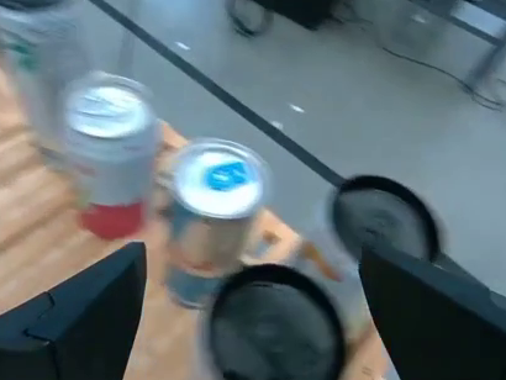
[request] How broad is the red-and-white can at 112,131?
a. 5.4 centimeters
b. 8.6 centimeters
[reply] a
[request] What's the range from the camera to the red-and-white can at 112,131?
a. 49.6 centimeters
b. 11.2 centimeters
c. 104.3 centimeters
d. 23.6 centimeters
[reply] d
